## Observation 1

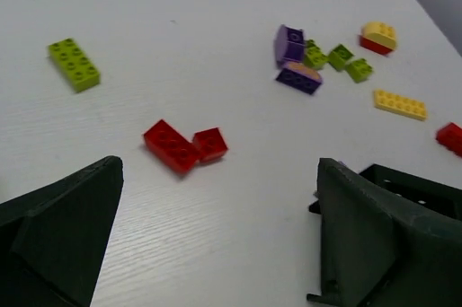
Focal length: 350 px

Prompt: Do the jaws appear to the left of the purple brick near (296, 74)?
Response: yep

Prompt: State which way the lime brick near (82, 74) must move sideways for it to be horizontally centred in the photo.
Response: right

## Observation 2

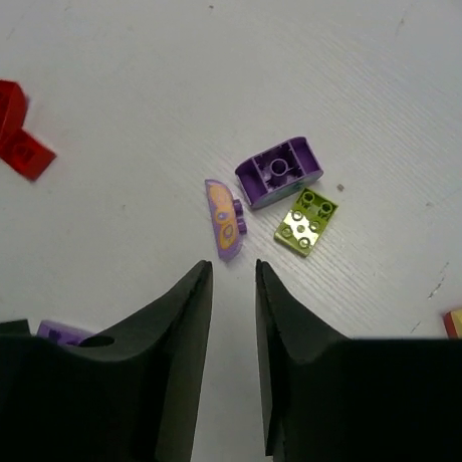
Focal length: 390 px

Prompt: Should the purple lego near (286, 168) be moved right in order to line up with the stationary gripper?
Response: nope

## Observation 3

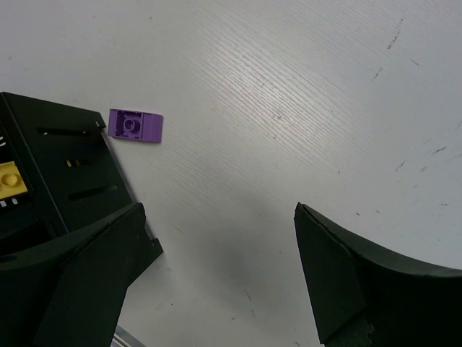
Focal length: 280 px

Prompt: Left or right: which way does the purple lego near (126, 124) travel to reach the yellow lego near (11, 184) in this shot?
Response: left

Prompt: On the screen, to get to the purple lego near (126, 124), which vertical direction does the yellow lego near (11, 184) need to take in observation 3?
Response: up

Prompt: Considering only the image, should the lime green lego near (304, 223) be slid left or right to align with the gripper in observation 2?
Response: left

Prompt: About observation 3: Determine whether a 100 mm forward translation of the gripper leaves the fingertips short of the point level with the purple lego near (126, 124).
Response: yep

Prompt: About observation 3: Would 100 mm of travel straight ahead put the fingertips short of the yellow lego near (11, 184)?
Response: nope

